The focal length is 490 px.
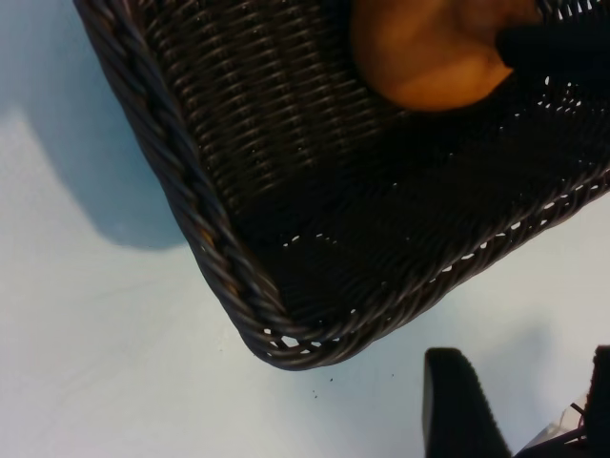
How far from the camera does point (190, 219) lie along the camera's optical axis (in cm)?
12.7

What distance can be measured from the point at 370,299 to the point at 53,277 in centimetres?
11.2

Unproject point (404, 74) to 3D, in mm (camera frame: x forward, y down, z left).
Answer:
(198, -56, -37)

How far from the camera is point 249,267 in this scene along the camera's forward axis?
5.47 inches

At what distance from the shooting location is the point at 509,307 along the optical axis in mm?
303

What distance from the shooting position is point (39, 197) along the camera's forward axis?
0.560ft

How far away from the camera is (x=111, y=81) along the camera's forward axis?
0.392 feet

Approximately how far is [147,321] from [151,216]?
1.66 inches

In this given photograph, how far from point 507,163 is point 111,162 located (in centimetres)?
16.0

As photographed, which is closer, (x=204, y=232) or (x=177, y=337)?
(x=204, y=232)

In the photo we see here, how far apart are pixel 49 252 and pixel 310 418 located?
14.4 cm

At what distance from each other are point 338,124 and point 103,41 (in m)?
0.118

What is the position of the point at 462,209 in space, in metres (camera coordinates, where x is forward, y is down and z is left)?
(0.191, -0.003, -0.058)

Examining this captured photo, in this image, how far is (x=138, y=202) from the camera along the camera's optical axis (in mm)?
187

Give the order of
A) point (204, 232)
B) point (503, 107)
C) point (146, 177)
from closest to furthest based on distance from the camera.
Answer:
1. point (204, 232)
2. point (146, 177)
3. point (503, 107)

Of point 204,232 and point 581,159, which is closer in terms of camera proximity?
point 204,232

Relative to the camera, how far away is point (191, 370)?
20.9 cm

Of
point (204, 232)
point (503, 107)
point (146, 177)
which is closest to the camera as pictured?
point (204, 232)

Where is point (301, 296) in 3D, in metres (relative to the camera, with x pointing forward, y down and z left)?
(0.166, 0.027, 0.003)

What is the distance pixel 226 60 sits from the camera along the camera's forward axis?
0.622ft

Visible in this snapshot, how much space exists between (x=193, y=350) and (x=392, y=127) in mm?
133

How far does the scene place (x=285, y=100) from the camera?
0.204 metres
